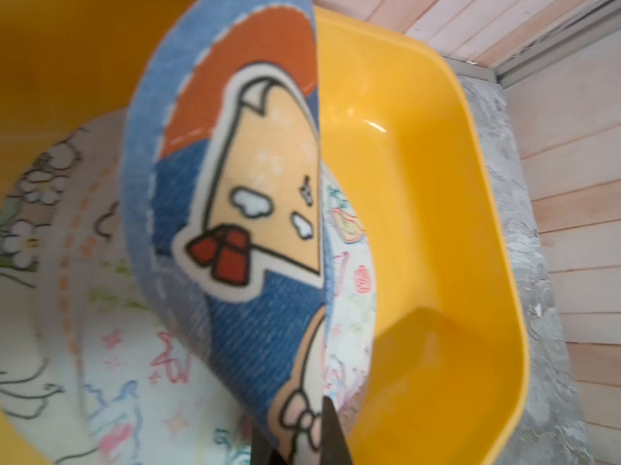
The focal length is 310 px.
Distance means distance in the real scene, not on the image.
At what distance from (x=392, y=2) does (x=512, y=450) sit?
0.445 m

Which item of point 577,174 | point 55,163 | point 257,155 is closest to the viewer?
point 257,155

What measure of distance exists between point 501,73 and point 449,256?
1.367 ft

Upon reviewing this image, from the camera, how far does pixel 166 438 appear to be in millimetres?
131

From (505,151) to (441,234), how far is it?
0.270 metres

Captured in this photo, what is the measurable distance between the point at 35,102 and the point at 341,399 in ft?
0.671

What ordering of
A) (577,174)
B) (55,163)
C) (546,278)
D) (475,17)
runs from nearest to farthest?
(55,163), (475,17), (546,278), (577,174)

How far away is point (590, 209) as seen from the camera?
481 mm

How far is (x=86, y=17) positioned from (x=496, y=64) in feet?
1.835

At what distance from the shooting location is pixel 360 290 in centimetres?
21.0

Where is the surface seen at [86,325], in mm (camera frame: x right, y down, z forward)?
(-90, 35, 123)

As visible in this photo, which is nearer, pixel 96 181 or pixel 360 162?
pixel 96 181

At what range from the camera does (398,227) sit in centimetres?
26.3

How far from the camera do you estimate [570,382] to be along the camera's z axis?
0.445 meters

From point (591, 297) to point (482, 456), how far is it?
48.2 centimetres

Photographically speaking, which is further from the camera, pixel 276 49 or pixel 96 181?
pixel 96 181

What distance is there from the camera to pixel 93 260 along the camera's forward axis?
0.127 metres

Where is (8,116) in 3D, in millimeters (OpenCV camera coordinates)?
(-124, -45, 126)

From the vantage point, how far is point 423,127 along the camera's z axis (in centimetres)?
25.0

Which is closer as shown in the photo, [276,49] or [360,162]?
[276,49]

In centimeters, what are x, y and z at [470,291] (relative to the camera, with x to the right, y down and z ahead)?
(13.1, 4.5, 24.9)

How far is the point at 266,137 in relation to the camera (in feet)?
0.206

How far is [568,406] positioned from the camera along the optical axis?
0.428 metres
